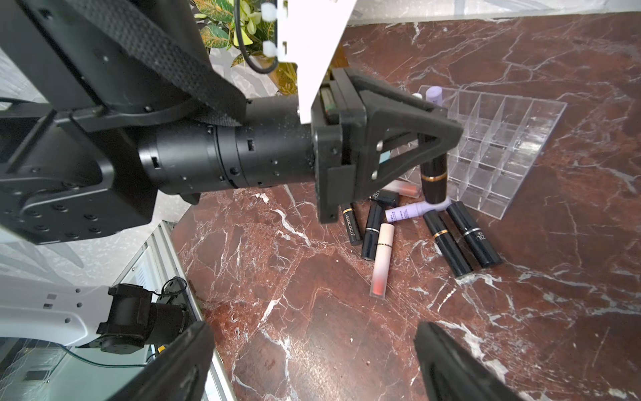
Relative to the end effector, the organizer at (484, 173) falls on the right.
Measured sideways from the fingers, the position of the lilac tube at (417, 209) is 13.8 cm right.
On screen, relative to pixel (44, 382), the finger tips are higher.
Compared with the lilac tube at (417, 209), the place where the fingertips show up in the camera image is lower.
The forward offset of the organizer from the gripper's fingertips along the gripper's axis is 20.8 cm.
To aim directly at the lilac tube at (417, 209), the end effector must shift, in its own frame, down.
